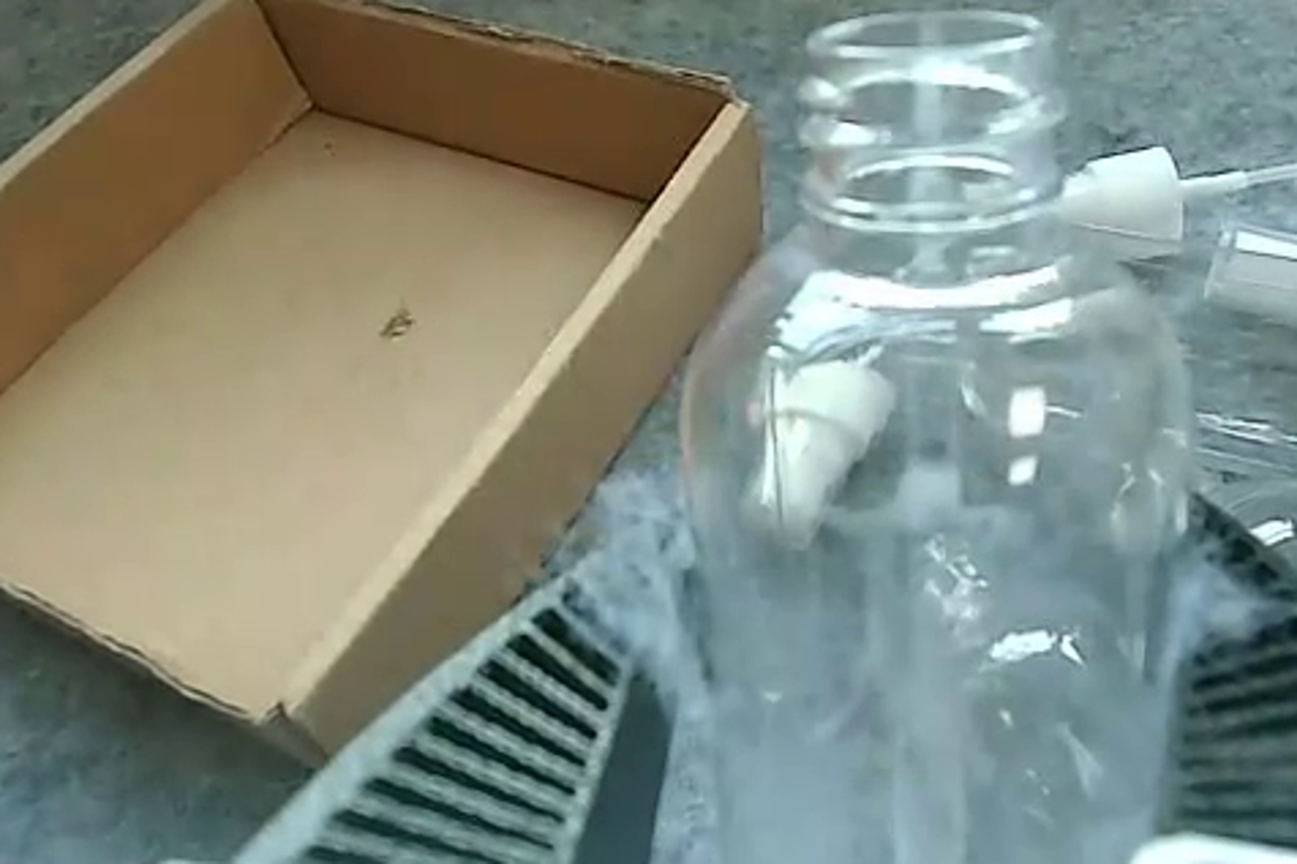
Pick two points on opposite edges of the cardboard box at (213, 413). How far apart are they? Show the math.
Real span ≈ 15.8 cm
Opposite edges: (69, 623), (479, 29)
Span in pixels = √((479 − 69)² + (623 − 29)²) = 722 px
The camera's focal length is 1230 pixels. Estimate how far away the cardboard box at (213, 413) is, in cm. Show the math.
Distance from the camera = focal length × real span / span in pixels = 1230 × 15.8 / 722 = 26.9 cm
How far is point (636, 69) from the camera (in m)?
0.28
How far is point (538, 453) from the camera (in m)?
0.23
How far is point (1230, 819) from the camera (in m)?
0.09
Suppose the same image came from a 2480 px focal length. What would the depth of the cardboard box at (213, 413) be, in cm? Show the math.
Distance from the camera = focal length × real span / span in pixels = 2480 × 15.8 / 722 = 54.3 cm
